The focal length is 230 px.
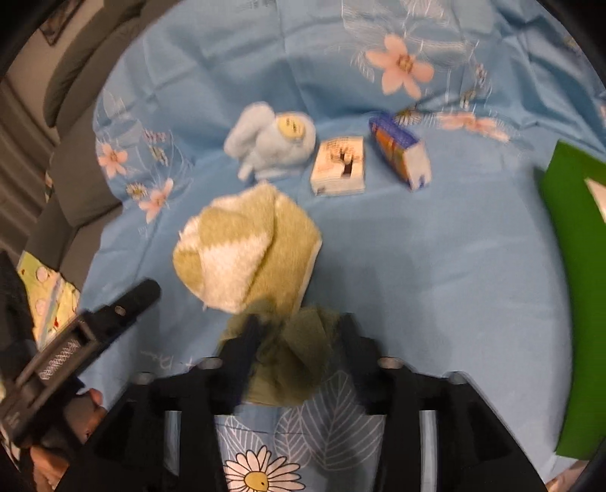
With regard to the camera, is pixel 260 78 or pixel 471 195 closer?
pixel 471 195

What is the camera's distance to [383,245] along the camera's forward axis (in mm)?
187

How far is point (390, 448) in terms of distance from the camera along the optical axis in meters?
0.04

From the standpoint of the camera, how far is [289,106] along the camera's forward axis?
299 mm

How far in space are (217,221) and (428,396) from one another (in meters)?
0.21

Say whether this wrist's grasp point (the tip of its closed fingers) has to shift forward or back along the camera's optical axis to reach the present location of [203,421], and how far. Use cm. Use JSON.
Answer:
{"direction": "back", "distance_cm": 7.8}

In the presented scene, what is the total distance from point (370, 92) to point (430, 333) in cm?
30.0

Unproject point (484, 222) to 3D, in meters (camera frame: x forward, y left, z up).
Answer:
(0.159, -0.164, 0.033)

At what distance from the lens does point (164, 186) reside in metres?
0.45

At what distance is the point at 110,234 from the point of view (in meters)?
0.39

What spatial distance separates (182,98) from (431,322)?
46.9 centimetres

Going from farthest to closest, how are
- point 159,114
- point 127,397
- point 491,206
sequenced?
point 159,114 > point 491,206 > point 127,397

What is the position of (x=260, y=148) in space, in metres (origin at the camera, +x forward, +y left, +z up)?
(0.242, 0.046, 0.126)

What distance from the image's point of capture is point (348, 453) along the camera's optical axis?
0.374 ft

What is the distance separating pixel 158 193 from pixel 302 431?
1.724 ft

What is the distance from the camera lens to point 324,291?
0.604ft

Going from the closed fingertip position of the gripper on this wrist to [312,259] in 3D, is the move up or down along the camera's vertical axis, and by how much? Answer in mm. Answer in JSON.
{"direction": "up", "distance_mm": 36}

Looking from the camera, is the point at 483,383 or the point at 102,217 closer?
the point at 483,383

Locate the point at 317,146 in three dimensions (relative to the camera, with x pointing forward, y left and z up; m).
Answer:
(0.284, -0.022, 0.149)

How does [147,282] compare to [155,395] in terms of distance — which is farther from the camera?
[147,282]

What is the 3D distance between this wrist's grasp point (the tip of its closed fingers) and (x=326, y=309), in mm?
50

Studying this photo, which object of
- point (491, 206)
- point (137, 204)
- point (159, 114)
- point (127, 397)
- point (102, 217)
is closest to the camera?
point (127, 397)

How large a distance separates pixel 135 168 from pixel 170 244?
0.29 m

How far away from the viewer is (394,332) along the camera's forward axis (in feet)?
0.49

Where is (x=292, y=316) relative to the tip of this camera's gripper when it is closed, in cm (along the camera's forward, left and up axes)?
(3.7, 0.7, -0.5)

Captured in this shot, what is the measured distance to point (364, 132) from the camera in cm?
27.2

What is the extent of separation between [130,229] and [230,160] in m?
0.26
